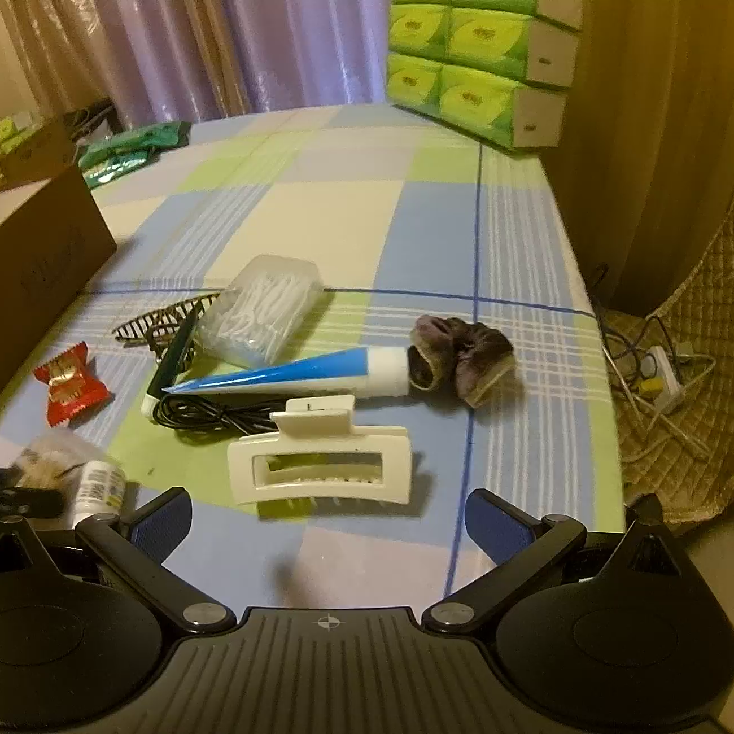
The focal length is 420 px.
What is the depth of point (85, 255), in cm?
37.4
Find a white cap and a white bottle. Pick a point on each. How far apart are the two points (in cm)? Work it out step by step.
White cap: at (387, 363), depth ≈ 22.6 cm
White bottle: at (101, 485), depth ≈ 21.0 cm
Difference across the image ≈ 17.3 cm
Depth difference = 22.6 - 21.0 = 1.6 cm
Straight-line distance = sqrt(difference across the image^2 + depth difference^2) = sqrt(17.3^2 + 1.6^2) = 17.4 cm
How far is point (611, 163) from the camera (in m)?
0.52
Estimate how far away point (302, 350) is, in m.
0.28
